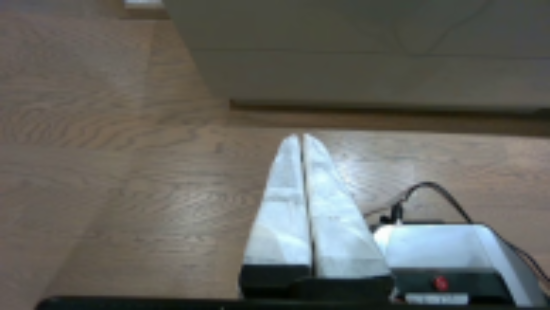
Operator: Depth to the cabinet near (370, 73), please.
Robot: 28.0 in
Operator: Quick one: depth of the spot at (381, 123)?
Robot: 37.7 in
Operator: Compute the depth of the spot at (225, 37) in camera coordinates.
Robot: 23.1 in
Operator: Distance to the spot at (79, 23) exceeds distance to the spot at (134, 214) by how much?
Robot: 6.7 in
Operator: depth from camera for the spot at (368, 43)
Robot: 23.6 in
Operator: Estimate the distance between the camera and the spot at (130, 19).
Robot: 41.9 in
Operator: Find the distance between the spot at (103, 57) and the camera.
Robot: 40.5 in
